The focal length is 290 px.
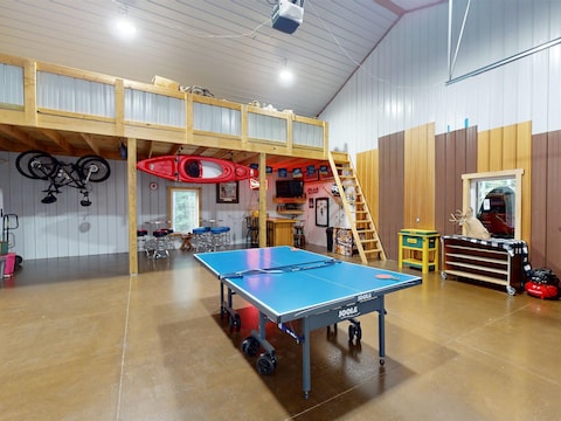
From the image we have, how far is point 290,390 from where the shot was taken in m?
2.18

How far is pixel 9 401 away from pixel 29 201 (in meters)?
7.37

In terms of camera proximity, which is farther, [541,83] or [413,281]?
[541,83]

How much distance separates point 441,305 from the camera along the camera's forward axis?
372 centimetres

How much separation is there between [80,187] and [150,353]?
7090 millimetres

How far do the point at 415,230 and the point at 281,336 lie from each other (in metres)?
3.88

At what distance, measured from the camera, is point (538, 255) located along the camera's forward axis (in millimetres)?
4141

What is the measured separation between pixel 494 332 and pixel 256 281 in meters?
2.60

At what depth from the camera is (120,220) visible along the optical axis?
8.94 meters

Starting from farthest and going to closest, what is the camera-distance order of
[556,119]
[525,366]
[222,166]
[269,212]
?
[269,212], [222,166], [556,119], [525,366]

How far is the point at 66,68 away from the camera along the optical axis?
202 inches

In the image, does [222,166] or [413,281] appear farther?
[222,166]

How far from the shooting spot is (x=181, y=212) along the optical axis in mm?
9670

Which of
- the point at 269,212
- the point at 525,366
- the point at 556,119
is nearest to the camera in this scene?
the point at 525,366

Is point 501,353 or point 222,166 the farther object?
point 222,166

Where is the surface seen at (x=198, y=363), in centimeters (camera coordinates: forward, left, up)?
(266, 69, -132)

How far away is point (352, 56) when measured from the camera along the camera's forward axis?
7609 millimetres

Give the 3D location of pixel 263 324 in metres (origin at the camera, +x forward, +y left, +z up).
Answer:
(2.57, 0.13, -0.98)

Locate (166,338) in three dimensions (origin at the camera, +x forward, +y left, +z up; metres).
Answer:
(3.18, 1.13, -1.31)

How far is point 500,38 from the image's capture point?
4558 mm

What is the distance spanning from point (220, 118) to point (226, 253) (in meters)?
3.42

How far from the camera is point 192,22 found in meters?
6.41

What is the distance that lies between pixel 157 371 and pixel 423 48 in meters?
7.12
